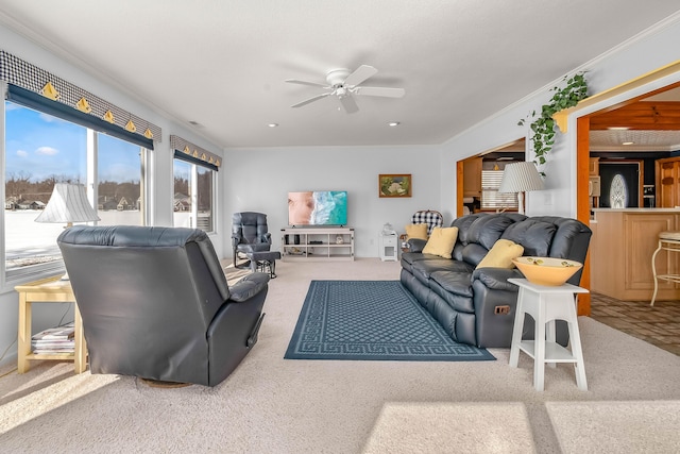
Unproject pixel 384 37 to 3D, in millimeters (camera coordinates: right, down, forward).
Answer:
(342, -1466, 2488)

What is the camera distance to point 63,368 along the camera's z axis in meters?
2.14

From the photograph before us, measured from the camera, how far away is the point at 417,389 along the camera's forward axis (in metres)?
1.87

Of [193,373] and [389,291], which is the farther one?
[389,291]

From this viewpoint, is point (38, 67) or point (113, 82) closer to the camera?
point (38, 67)

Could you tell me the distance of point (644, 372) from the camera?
2047 millimetres

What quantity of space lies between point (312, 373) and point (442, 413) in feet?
2.66

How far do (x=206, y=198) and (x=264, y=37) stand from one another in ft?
14.6

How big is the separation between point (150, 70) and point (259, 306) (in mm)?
2509

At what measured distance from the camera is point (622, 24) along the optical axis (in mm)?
2359

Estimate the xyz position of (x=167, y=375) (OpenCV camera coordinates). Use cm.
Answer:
(-96, 82, 178)

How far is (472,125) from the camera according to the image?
527cm

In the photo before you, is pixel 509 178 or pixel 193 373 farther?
pixel 509 178

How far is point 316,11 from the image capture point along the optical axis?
214 centimetres

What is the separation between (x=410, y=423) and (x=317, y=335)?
1232mm

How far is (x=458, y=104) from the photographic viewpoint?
13.7 ft

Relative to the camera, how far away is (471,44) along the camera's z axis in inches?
103

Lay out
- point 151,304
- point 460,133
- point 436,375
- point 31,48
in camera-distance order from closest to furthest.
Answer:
point 151,304
point 436,375
point 31,48
point 460,133

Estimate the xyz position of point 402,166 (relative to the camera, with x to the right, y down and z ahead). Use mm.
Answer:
(1323, -1289, 6832)

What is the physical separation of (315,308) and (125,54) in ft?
9.42

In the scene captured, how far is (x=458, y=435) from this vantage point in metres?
1.48

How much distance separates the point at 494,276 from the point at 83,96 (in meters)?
3.76

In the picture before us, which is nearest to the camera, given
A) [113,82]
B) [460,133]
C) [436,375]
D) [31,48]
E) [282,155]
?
[436,375]
